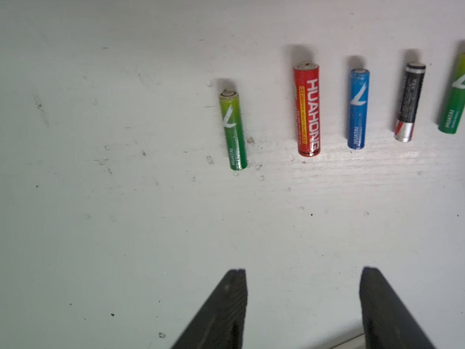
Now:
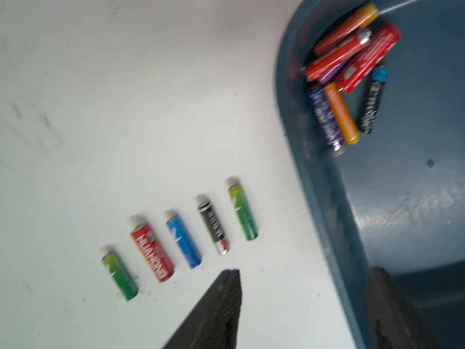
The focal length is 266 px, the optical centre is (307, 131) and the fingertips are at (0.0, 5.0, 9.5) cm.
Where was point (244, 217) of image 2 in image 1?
[460, 100]
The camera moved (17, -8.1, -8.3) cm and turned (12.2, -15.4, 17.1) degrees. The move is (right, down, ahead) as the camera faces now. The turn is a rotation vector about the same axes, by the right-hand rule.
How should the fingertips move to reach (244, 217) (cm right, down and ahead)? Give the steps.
Match in image 1: (460, 100)
Lens distortion: small
Corrected for the turn = (460, 100) rotated by (-12.2, 15.4, -17.1) degrees = (557, 92)
Disparity in x = 557 - 244 = 313 px
Pixels from centre = 557 - 307 = 250 px
Depth = (focal length × move right - pixels from centre × move ahead) / disparity = (266 × 17 - 250 × (-8.3)) / 313 = (4522 - (-2075)) / 313 = 6597 / 313 = 21.1 cm
Right of the camera ≈ -5.0 cm
Down from the camera ≈ 6.4 cm
Offset = (right, down, depth) - fingertips = (-5.0, 6.4, 21.1) - (0.0, 5.0, 9.5) = (-5.0, 1.4, 11.6) cm
Would the fingertips close on that exact spot? no
